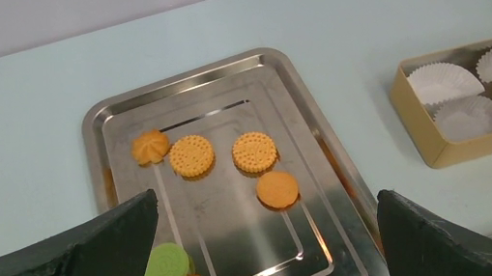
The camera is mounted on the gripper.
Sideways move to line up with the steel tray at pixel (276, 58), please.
1.2 cm right.
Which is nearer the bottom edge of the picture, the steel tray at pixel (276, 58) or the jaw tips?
The jaw tips.
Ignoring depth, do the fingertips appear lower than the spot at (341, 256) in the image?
No.
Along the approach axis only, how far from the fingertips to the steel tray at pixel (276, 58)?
Roughly 31.5 cm.
